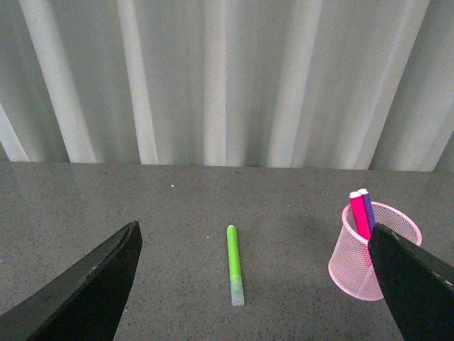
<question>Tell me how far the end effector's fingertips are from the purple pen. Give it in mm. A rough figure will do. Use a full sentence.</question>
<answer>The separation between the fingertips and the purple pen measures 301 millimetres.</answer>
